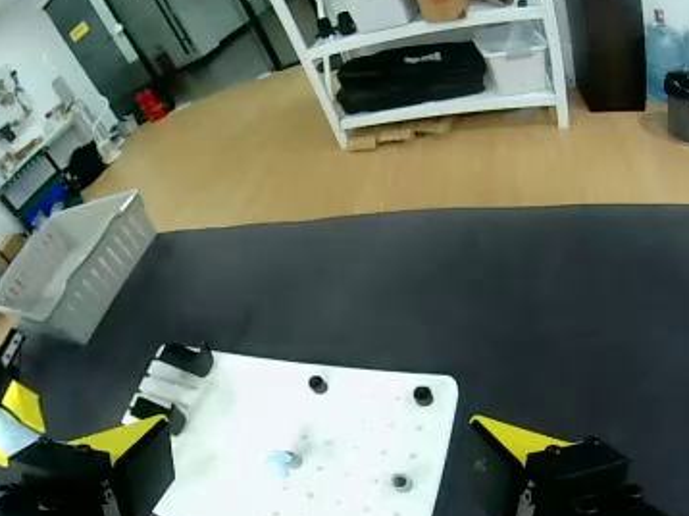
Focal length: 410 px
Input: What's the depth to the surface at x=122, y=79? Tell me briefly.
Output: Looking through the camera, the surface at x=122, y=79 is about 397.2 centimetres away.
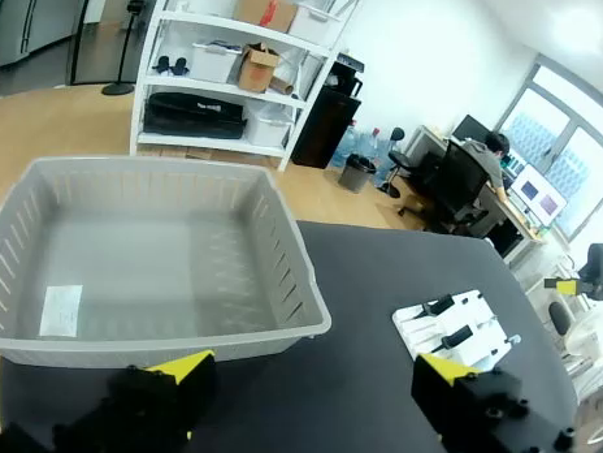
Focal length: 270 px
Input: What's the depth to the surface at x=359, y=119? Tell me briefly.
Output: Looking through the camera, the surface at x=359, y=119 is about 237.2 centimetres away.
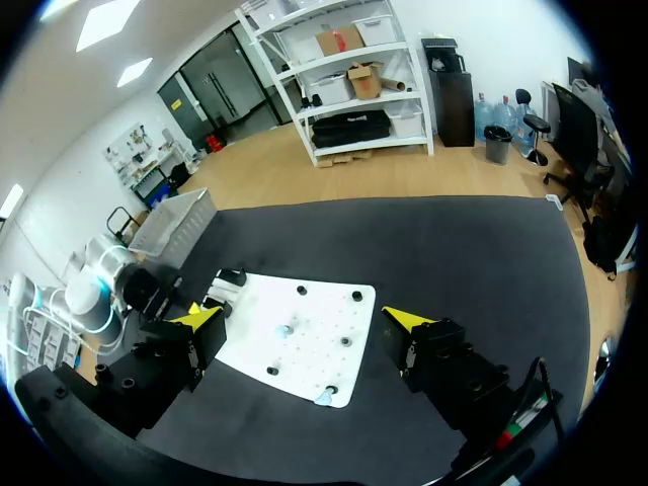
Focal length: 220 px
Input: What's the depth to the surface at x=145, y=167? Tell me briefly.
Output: Looking through the camera, the surface at x=145, y=167 is about 324.4 centimetres away.
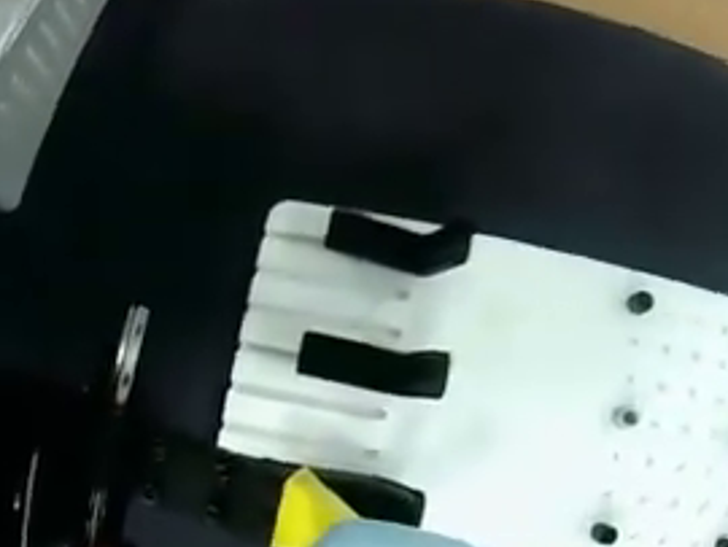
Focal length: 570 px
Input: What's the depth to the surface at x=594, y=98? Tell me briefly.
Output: Looking through the camera, the surface at x=594, y=98 is about 32.1 centimetres away.
